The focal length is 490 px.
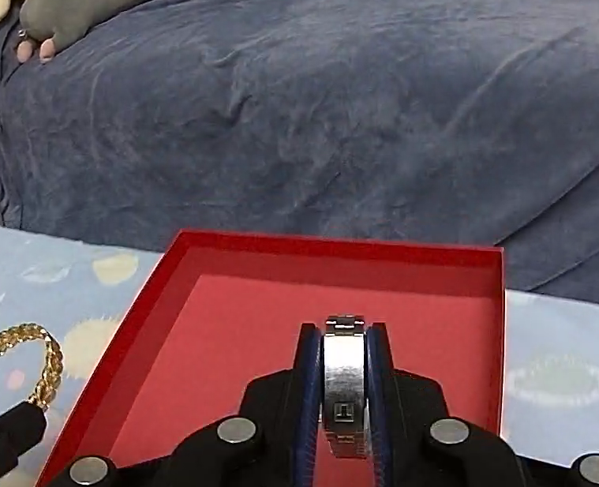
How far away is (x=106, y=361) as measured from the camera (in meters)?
0.297

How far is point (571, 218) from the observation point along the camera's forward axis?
661 mm

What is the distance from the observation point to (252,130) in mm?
803

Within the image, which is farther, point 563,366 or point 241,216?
point 241,216

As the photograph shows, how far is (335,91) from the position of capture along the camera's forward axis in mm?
719

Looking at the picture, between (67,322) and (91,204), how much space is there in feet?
2.382

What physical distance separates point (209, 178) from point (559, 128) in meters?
0.614

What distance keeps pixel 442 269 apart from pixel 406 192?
17.46 inches

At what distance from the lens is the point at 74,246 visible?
465mm

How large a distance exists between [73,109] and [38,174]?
246mm

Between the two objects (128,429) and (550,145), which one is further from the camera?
(550,145)

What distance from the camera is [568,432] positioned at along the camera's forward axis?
0.242m

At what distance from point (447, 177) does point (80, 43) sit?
856 mm

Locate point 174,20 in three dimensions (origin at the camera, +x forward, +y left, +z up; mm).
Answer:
(933, 275, 467)

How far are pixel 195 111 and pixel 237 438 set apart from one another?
814 mm

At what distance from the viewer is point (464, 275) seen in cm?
31.7

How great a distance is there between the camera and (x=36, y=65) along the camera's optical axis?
979 mm

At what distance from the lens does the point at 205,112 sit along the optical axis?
0.818 metres

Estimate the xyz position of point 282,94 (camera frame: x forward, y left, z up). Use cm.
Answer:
(75.1, 3.0, 23.7)

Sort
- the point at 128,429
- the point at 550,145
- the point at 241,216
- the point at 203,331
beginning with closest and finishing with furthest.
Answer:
the point at 128,429, the point at 203,331, the point at 550,145, the point at 241,216

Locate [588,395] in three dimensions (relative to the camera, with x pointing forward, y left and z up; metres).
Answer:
(0.255, -0.177, -0.099)

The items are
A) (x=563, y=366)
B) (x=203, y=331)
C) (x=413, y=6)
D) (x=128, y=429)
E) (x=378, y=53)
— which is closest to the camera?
(x=563, y=366)

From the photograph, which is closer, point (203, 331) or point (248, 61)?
point (203, 331)
